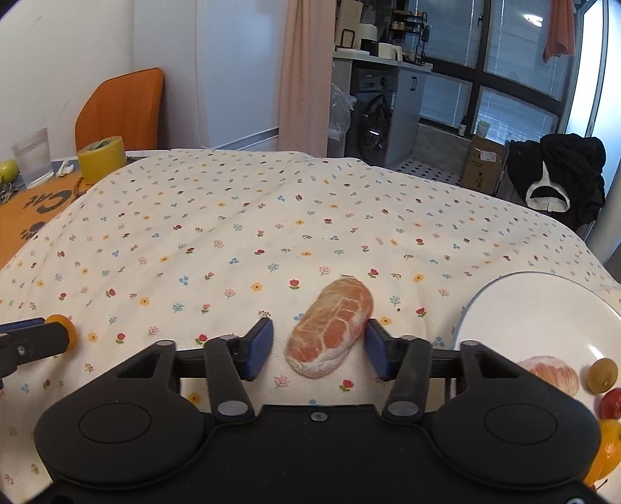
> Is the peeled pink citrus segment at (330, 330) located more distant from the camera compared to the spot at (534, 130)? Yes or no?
no
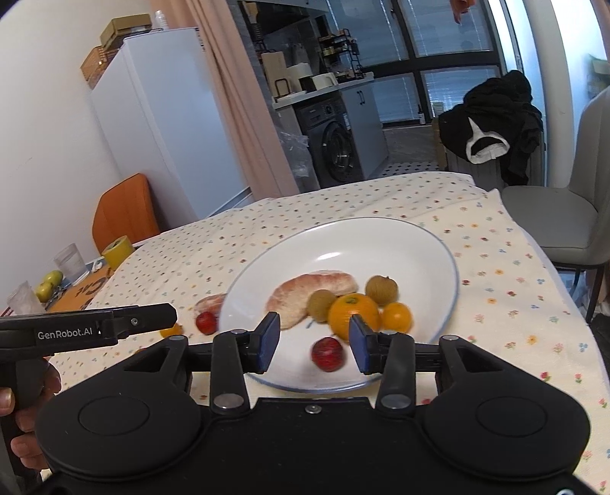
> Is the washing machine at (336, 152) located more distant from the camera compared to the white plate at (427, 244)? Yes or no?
yes
